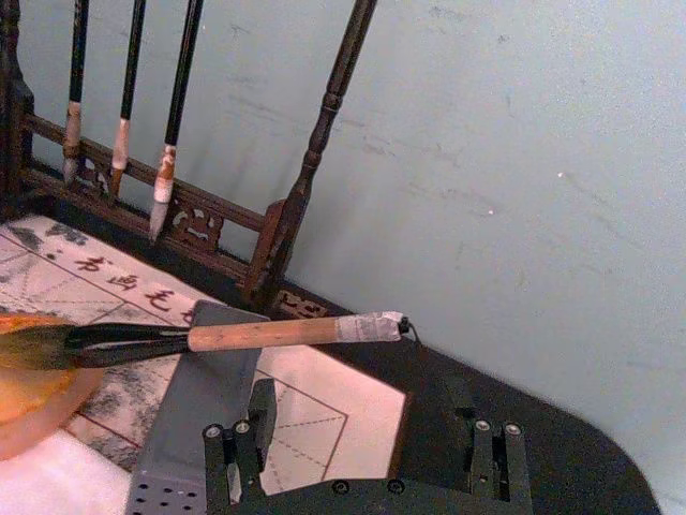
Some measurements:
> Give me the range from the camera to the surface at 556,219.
approx. 36.9 cm
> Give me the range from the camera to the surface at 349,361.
approx. 37.9 cm
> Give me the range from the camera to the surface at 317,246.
approx. 44.4 cm
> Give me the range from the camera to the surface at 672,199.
approx. 33.8 cm
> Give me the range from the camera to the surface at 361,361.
approx. 38.5 cm
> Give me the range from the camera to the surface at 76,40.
approx. 28.8 cm
